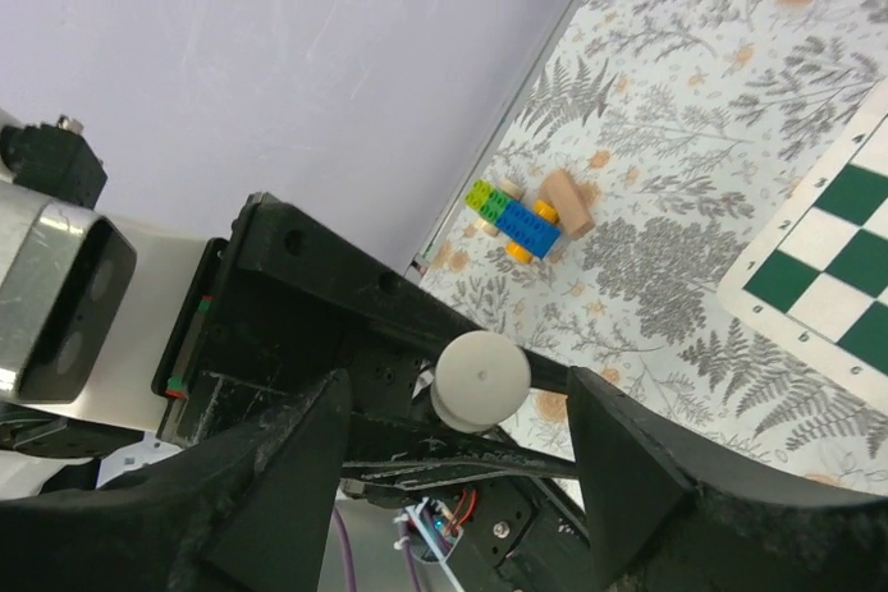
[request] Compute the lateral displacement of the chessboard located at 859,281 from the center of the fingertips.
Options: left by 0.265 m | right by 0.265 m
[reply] right by 0.265 m
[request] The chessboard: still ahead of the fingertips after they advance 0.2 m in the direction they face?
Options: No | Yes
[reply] No
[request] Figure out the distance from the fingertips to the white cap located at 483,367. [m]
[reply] 0.012 m
